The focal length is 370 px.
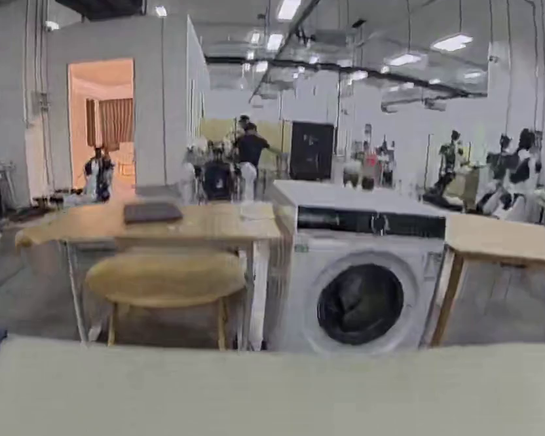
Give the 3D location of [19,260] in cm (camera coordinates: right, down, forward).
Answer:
(-233.5, 30.2, 292.1)

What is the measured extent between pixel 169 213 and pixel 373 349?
0.963 metres

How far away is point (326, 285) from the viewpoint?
1312 millimetres

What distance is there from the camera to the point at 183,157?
5.950 metres

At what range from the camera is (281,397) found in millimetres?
679

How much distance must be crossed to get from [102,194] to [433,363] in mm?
3074

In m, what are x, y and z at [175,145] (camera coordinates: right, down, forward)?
(-1.518, -1.221, 5.888)

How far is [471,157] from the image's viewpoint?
6.231 metres

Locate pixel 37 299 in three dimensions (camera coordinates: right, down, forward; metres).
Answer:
(-1.597, 0.504, 2.153)

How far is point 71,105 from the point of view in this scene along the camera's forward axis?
5482mm

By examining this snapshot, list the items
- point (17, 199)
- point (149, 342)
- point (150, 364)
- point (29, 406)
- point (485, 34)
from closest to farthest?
point (29, 406)
point (150, 364)
point (149, 342)
point (17, 199)
point (485, 34)

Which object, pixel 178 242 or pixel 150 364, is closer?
pixel 150 364

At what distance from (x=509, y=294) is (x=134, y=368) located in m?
3.398

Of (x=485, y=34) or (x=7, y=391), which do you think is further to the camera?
(x=485, y=34)

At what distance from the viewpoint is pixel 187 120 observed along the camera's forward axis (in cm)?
594.0

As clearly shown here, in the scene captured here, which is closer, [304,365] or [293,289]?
[304,365]

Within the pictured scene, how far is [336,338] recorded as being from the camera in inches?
54.41

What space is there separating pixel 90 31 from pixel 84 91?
1.090 m

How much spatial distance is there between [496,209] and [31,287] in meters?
4.901

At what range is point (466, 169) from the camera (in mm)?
6237

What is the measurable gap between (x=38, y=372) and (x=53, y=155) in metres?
5.926

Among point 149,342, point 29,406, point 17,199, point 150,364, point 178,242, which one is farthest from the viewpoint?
point 17,199

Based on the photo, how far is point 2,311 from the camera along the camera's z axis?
6.298 feet
